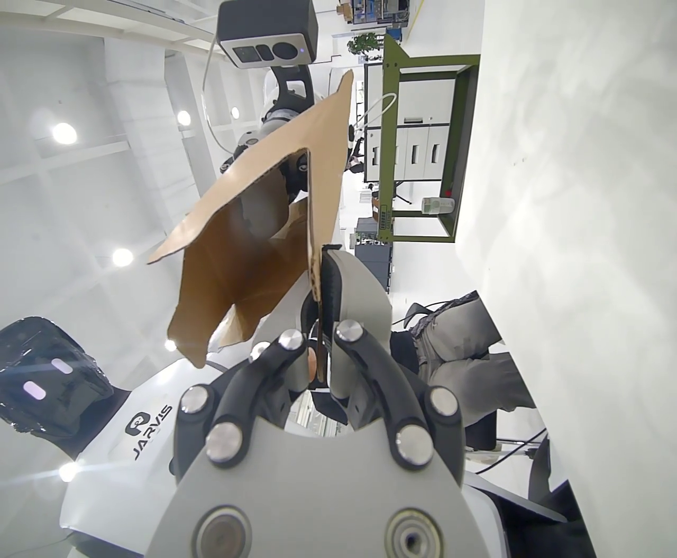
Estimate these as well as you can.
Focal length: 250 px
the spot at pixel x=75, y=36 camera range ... 2.98m
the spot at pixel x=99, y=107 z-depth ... 3.35m
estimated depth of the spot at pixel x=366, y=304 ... 0.10m
